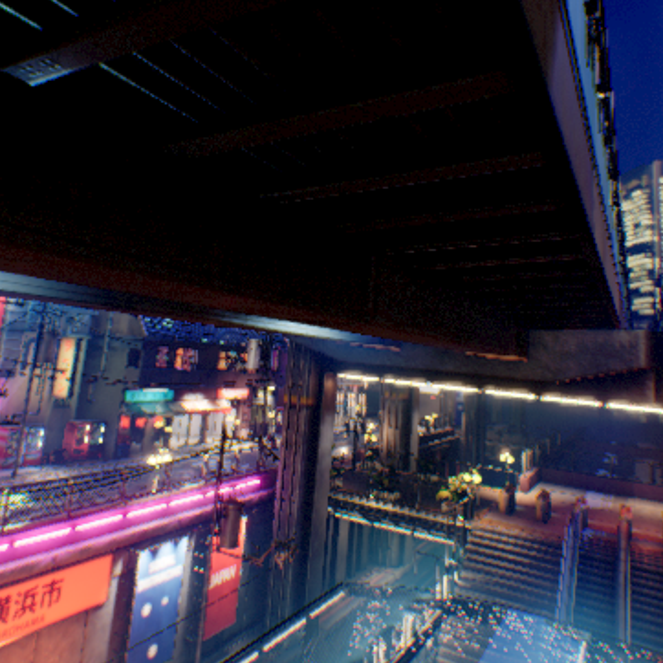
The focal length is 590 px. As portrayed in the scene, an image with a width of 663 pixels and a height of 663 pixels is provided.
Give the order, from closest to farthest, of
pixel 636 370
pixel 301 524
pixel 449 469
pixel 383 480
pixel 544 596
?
1. pixel 636 370
2. pixel 544 596
3. pixel 301 524
4. pixel 383 480
5. pixel 449 469

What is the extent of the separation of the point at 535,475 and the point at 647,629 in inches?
657

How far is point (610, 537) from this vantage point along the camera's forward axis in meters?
29.6

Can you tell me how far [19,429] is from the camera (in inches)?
1239

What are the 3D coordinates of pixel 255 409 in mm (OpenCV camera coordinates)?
(-6783, 6360, 52720)

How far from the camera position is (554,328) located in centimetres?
2535

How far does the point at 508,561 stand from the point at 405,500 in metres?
6.20

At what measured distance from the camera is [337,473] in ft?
112

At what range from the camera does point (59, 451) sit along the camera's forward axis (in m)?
34.1

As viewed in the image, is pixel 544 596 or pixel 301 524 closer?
pixel 544 596

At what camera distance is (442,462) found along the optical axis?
57.0m

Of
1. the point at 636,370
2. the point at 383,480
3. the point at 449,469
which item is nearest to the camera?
the point at 636,370

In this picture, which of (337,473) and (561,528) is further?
(337,473)

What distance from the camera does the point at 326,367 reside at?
30.6m

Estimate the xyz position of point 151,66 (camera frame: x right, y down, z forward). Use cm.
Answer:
(-152, -222, 455)

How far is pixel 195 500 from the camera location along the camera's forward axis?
26.9 meters

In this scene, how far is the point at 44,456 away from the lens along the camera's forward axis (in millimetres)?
33518

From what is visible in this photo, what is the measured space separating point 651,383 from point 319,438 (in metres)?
14.9

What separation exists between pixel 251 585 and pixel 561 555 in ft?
47.2

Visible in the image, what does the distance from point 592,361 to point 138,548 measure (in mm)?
18810

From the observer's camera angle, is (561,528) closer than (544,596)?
No

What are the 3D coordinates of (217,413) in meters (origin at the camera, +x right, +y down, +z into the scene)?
(-8.86, 5.85, 46.02)

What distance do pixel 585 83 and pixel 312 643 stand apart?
98.1 ft
